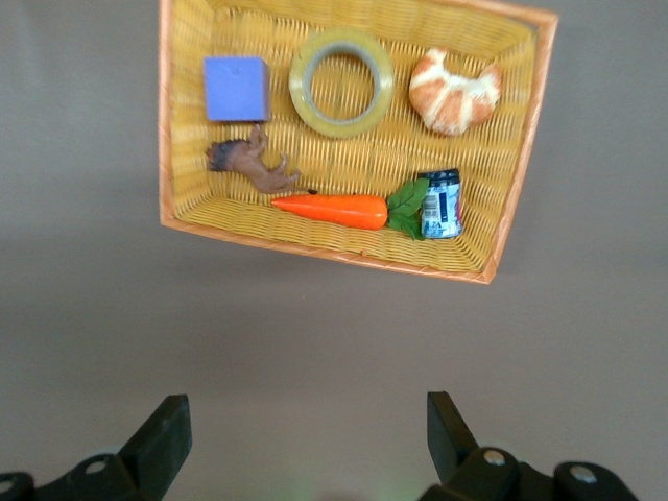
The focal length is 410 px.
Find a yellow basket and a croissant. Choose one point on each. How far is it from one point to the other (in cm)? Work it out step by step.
Yellow basket: at (203, 203), depth ≈ 49.5 cm
Croissant: at (451, 103), depth ≈ 43.0 cm
Difference across the image ≈ 30.3 cm
Depth difference = 49.5 - 43.0 = 6.5 cm
Distance = √(difference across the image² + depth difference²) = √(30.3² + 6.5²) = 31.0 cm
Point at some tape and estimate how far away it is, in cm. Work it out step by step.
Position in the image: (337, 41)
Edge pixels: (341, 28), (341, 137)
Size in pixels = 137 - 28 = 109 px
Physical size ≈ 11.2 cm
Distance = focal length · physical size / size in pixels = 410 · 11.2 / 109 = 42.1 cm
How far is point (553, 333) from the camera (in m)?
0.55
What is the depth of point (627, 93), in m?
0.47
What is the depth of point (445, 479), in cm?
11.3
